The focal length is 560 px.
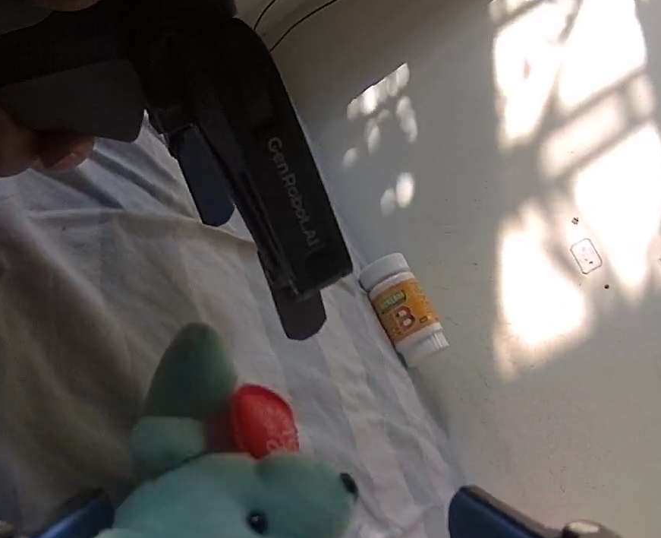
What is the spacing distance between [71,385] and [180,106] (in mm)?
107

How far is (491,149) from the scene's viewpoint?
644 millimetres

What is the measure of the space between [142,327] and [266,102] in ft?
0.434

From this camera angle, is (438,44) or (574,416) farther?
(438,44)

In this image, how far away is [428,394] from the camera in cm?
58.8

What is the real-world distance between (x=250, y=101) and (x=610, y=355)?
49.4 cm

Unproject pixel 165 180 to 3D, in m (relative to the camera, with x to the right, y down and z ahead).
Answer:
(-0.101, -0.057, 0.341)

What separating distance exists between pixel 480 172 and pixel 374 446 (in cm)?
38.5

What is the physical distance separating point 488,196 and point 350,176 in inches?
7.40

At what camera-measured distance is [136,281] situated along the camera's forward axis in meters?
0.260

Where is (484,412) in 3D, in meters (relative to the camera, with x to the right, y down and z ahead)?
(0.164, 0.146, 0.569)

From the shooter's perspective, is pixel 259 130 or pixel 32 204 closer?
pixel 259 130

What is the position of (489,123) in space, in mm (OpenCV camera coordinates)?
(191, -180, 654)

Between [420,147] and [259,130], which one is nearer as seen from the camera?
[259,130]

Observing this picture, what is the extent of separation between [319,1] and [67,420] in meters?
0.816

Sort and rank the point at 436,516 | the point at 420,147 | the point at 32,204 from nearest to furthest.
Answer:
the point at 32,204 → the point at 436,516 → the point at 420,147

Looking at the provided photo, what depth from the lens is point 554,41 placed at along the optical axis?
2.085 ft

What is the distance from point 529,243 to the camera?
594 mm

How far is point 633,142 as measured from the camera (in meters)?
0.560

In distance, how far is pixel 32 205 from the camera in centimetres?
22.5

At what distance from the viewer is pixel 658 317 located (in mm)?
504

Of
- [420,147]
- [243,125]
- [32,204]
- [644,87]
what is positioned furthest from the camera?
[420,147]

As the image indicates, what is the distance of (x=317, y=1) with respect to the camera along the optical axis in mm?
832
